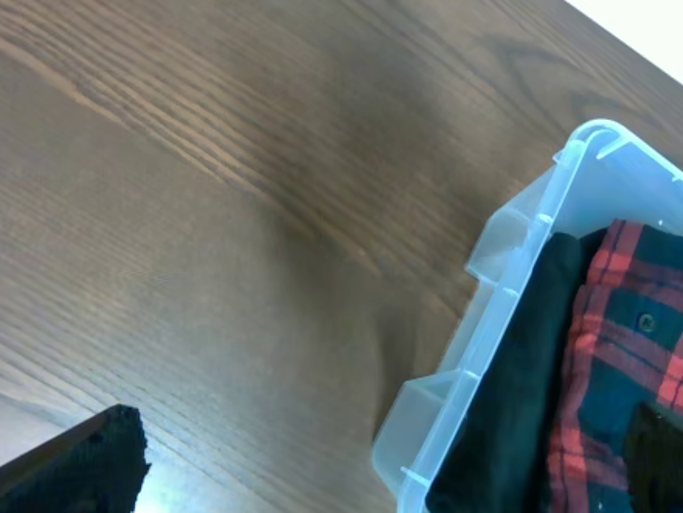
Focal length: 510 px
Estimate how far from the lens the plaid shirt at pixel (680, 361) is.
It's 30.7 centimetres away.
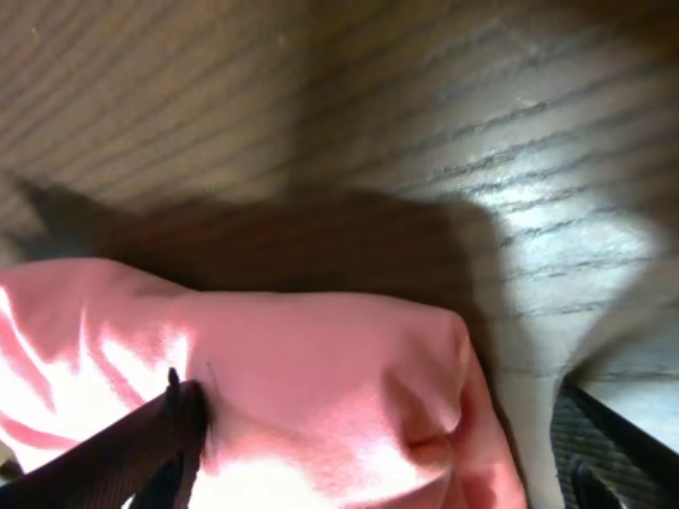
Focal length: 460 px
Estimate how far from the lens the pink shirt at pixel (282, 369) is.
It's 8.9 centimetres away.
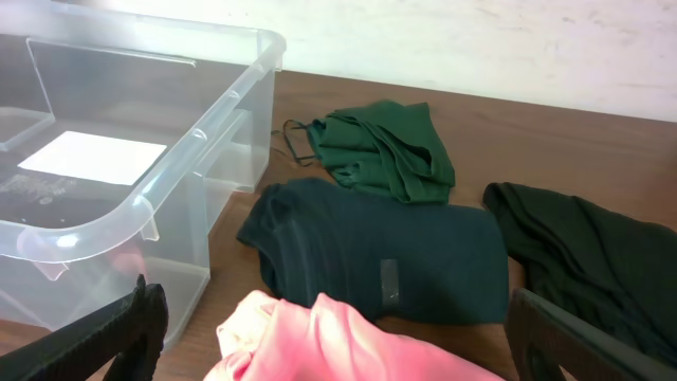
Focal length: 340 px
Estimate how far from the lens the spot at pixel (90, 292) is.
It's 18.5 centimetres away.
